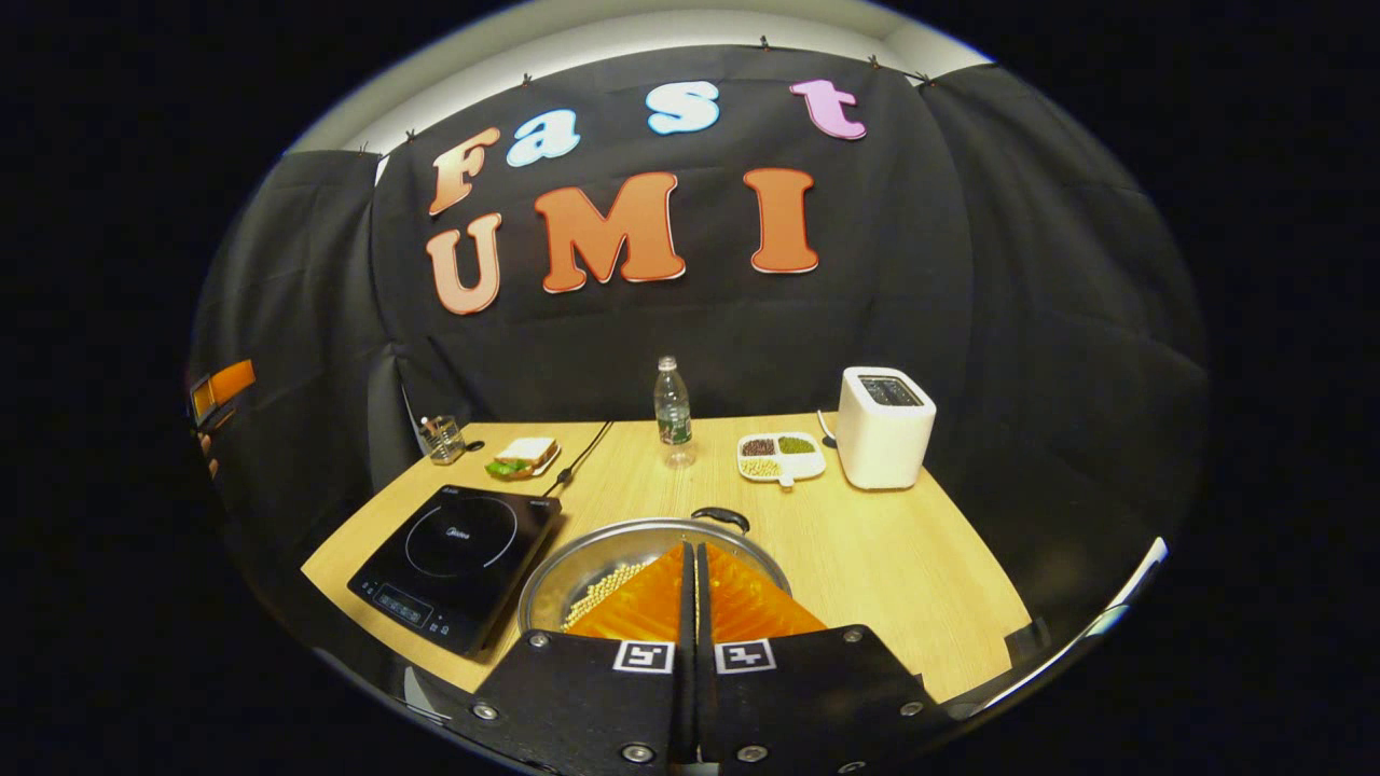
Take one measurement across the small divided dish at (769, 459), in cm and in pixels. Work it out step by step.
Real span: about 15.1 cm
Opposite edges: (737, 459), (824, 459)
Span in the image = 824 - 737 = 87 px
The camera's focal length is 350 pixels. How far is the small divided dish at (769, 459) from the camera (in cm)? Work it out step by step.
Depth = focal length * real span / span in the image = 350 * 15.1 / 87 = 60.7 cm
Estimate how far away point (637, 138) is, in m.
0.601
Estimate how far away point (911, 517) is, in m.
0.394
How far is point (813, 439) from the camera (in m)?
0.616
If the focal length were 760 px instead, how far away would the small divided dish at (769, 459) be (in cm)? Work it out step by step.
Depth = focal length * real span / span in the image = 760 * 15.1 / 87 = 131.9 cm
